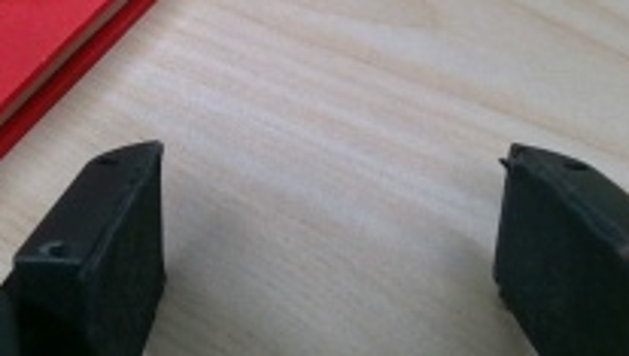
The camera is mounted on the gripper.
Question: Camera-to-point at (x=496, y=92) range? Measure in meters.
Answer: 0.128 m

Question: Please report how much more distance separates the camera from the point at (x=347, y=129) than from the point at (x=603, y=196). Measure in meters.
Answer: 0.044 m

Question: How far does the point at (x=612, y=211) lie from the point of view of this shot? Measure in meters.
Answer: 0.074 m

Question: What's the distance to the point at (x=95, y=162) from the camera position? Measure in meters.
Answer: 0.080 m

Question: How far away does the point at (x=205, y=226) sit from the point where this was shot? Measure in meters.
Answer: 0.112 m

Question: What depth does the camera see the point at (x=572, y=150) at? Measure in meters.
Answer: 0.123 m

